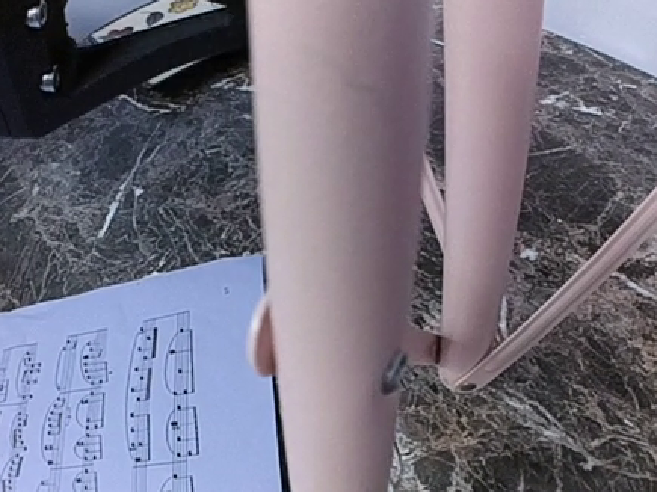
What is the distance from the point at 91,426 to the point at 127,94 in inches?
12.03

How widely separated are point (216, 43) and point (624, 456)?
204mm

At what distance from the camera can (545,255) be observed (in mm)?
239

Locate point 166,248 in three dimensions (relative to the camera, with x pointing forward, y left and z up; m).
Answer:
(0.281, 0.091, -0.001)

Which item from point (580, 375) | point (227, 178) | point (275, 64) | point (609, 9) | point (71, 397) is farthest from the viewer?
point (609, 9)

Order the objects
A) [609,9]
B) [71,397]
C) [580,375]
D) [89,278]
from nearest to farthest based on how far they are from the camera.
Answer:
1. [580,375]
2. [71,397]
3. [89,278]
4. [609,9]

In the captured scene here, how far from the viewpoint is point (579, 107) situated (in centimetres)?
31.4

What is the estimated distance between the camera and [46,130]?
0.13 metres

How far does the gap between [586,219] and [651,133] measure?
0.341 feet

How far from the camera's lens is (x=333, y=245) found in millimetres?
43

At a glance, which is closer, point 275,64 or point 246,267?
point 275,64

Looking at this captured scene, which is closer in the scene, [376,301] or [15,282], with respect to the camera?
[376,301]

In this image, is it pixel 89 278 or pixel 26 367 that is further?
pixel 89 278

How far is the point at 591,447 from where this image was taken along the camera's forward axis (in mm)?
174

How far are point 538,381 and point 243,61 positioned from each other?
0.34 meters

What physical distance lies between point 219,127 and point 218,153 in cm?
3.0

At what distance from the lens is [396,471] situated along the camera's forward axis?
0.601 feet

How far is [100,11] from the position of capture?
56.8 centimetres

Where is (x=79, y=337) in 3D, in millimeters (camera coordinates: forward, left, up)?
(245, 129, -47)

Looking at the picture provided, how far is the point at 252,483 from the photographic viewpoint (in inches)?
7.20

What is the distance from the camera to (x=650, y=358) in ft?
0.63

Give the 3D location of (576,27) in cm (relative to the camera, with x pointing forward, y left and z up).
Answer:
(40.0, -22.1, 19.7)

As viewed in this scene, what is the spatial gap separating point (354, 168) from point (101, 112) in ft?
1.40
